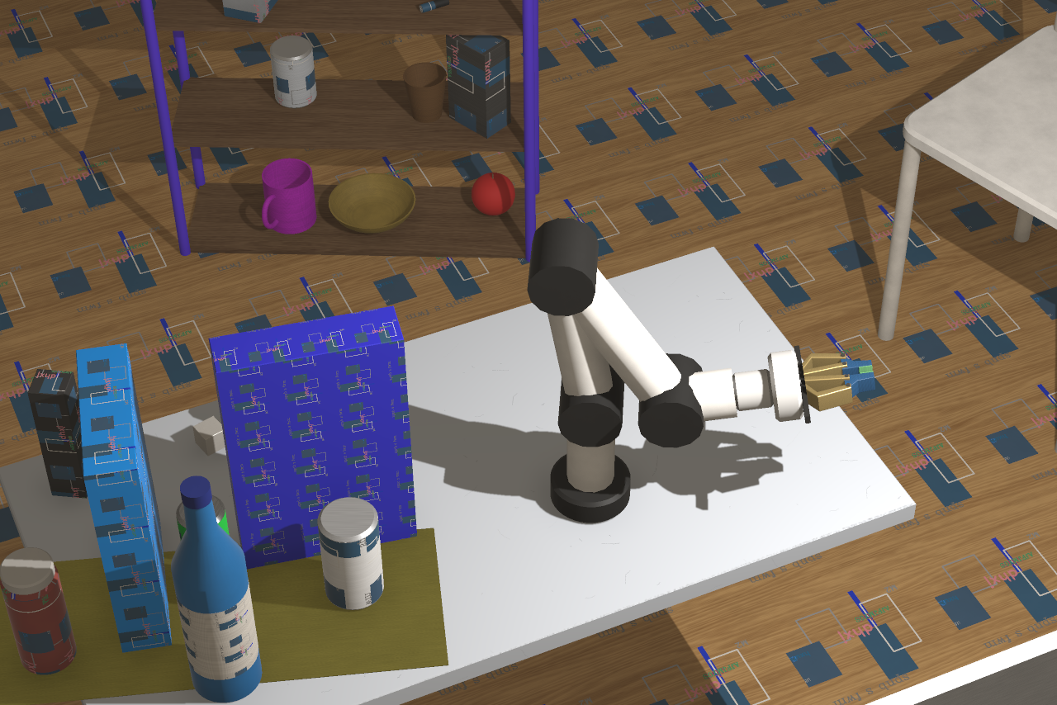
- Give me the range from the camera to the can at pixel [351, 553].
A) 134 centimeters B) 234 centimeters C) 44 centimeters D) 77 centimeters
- B) 234 centimeters
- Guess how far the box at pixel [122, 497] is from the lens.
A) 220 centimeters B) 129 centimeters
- A) 220 centimeters
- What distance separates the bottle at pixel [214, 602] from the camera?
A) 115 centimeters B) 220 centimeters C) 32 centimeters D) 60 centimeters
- B) 220 centimeters
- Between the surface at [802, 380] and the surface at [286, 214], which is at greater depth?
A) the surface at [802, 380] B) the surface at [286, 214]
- B) the surface at [286, 214]
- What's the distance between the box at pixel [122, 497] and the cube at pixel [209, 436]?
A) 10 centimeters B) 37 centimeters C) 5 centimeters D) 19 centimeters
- B) 37 centimeters
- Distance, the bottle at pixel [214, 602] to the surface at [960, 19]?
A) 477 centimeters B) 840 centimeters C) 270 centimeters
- C) 270 centimeters
